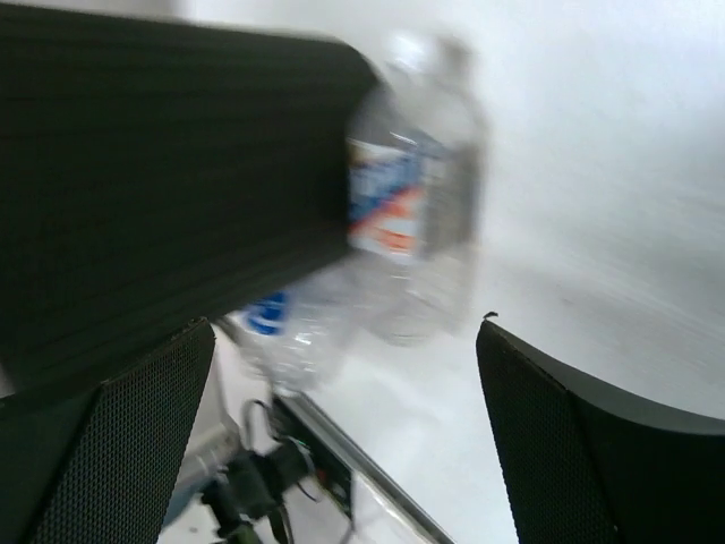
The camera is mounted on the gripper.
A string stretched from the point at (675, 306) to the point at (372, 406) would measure 31.4cm.
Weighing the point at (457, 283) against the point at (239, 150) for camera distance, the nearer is the point at (239, 150).
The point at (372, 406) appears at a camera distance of 46.7cm.
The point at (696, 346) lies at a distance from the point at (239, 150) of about 25.9cm.
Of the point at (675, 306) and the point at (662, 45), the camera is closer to the point at (662, 45).
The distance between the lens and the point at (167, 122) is 22.1cm.
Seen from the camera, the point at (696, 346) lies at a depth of 21.5cm.
